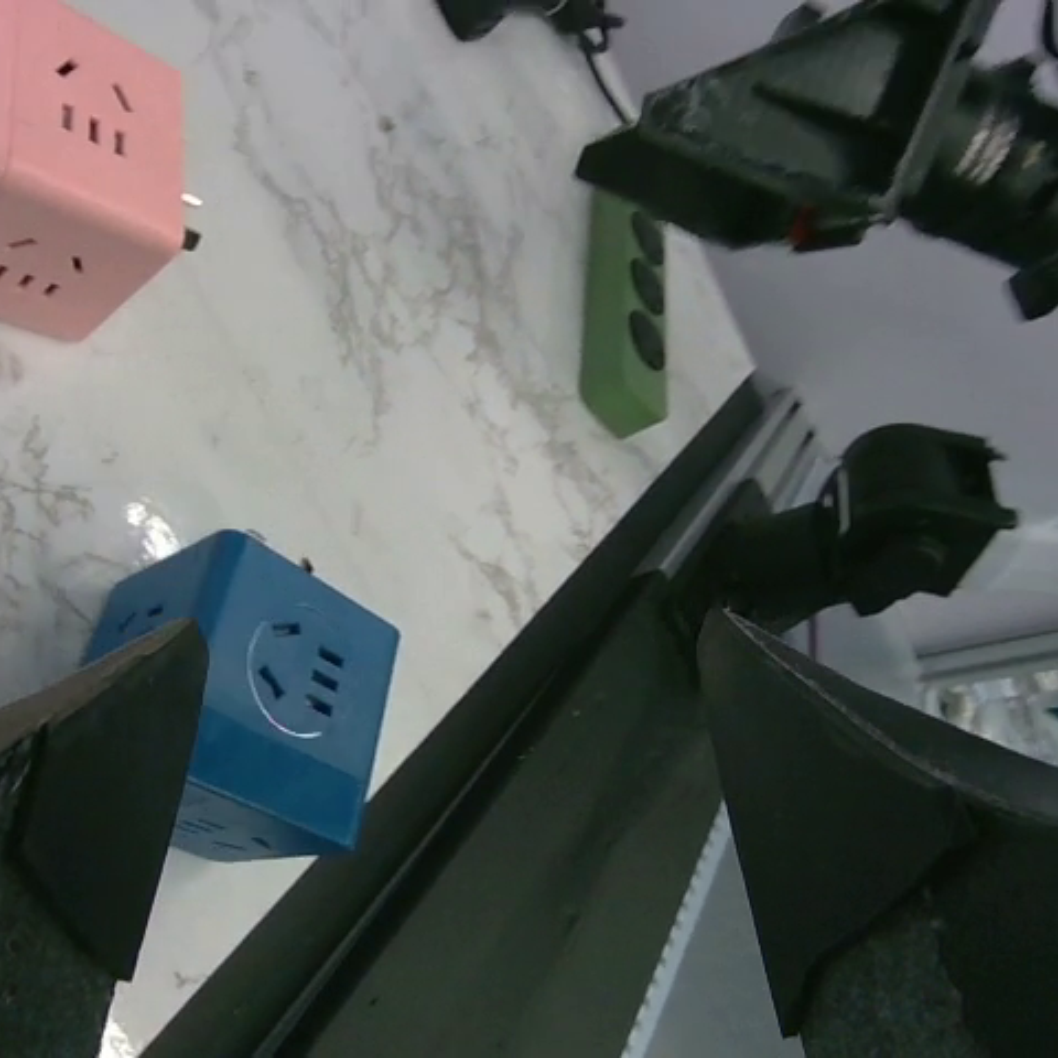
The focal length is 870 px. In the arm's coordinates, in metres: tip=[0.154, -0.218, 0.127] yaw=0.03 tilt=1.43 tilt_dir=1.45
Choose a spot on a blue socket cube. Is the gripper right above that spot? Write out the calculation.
Blue socket cube: pixel (300, 660)
Where the gripper would land: (244, 709)
Gap right in the image ≈ 0.013 m
Gap up in the image ≈ 0.015 m
Image right, in the arm's axes = (cos(yaw), sin(yaw)) = (cos(0.03), sin(0.03)) = (1.000, 0.030)
Image up, in the arm's axes = (-sin(yaw), cos(yaw)) = (-0.030, 1.000)
Move = gap right · image right + gap up · image up = 0.013 · (1.000, 0.030) + 0.015 · (-0.030, 1.000) = (0.013, 0.015) m
Target = tip + move = (0.154, -0.218) + (0.013, 0.015) = (0.167, -0.203) m
Distance to move = √(0.013² + 0.015²) = 0.01985 m
Lined up (within 0.02 m)? 0.01985 < 0.02, so yes
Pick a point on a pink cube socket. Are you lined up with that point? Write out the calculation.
Pink cube socket: pixel (16, 166)
Where the gripper would land: (244, 709)
Gap right in the image ≈ -0.075 m
Gap up in the image ≈ 0.103 m
Image right, in the arm's axes = (cos(yaw), sin(yaw)) = (cos(0.03), sin(0.03)) = (1.000, 0.030)
Image up, in the arm's axes = (-sin(yaw), cos(yaw)) = (-0.030, 1.000)
Move = gap right · image right + gap up · image up = -0.075 · (1.000, 0.030) + 0.103 · (-0.030, 1.000) = (-0.078, 0.101) m
Target = tip + move = (0.154, -0.218) + (-0.078, 0.101) = (0.076, -0.117) m
Distance to move = √((-0.078)² + 0.101²) = 0.128 m
Lined up (within 0.02 m)? 0.128 ≥ 0.02, so no
